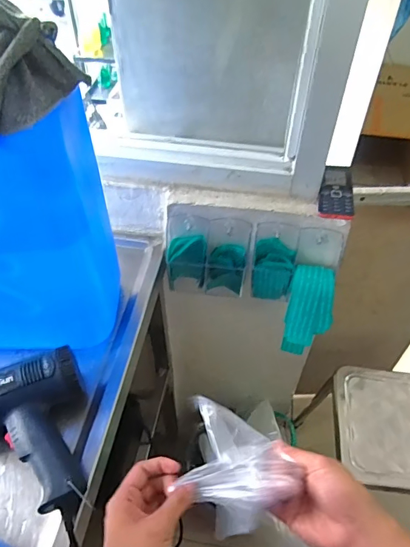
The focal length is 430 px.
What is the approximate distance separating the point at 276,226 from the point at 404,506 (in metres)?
0.798

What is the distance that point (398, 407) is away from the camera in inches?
40.14

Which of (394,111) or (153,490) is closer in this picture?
(153,490)

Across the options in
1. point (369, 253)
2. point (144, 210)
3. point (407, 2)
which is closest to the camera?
point (144, 210)

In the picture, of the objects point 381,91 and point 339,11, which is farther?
point 381,91

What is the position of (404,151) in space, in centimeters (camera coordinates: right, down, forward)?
(91.7, -56.1, 199.4)

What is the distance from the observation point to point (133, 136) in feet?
2.257

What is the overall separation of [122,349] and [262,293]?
26.1 centimetres

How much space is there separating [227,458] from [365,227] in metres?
0.647

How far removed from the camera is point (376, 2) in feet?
3.717

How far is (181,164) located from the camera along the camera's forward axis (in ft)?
2.252

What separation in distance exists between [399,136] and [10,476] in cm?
198.0

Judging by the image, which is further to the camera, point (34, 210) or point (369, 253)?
point (369, 253)

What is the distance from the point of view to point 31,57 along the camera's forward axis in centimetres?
37.2

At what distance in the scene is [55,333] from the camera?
58.4 centimetres

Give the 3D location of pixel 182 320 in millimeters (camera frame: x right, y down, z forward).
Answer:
(-51, 105, 975)

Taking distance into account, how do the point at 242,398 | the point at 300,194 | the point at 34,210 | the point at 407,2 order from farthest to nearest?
the point at 407,2 > the point at 242,398 > the point at 300,194 > the point at 34,210

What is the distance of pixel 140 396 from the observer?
3.876 ft

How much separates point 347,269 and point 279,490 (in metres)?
0.693

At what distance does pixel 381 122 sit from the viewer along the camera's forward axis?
197.2 centimetres

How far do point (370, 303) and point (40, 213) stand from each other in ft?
2.953

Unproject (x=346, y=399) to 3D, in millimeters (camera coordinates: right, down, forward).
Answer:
(332, 296, 1023)

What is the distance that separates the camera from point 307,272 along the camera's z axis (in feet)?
2.240
